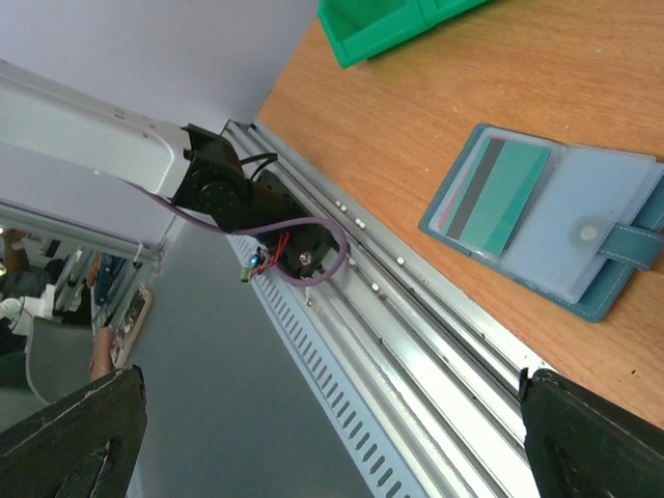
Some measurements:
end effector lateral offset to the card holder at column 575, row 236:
15.0 cm right
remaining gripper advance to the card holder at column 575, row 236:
15.8 cm
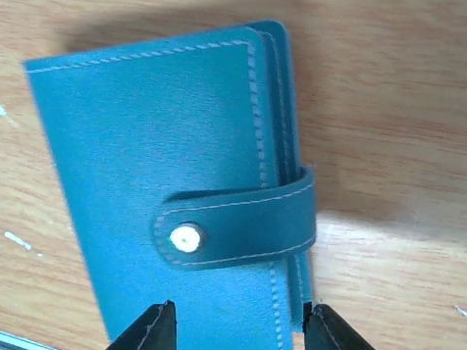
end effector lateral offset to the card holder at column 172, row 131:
1.8 cm left
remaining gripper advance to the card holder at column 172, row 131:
2.7 cm
